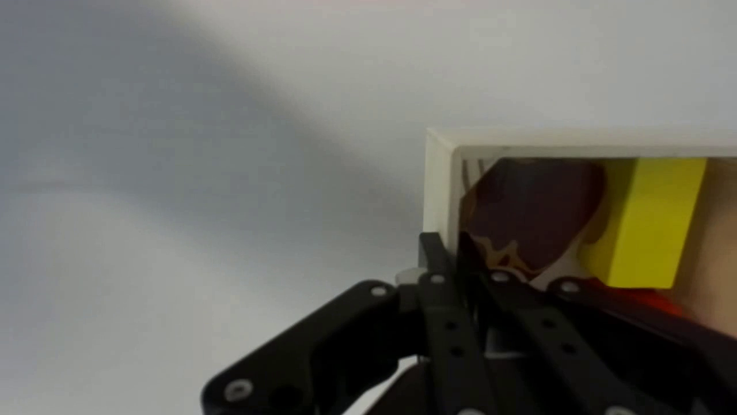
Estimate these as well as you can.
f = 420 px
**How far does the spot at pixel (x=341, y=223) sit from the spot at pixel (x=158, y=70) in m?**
0.173 m

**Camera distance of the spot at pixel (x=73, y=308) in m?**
0.299 m

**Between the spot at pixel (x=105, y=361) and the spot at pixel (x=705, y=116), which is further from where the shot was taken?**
the spot at pixel (x=705, y=116)

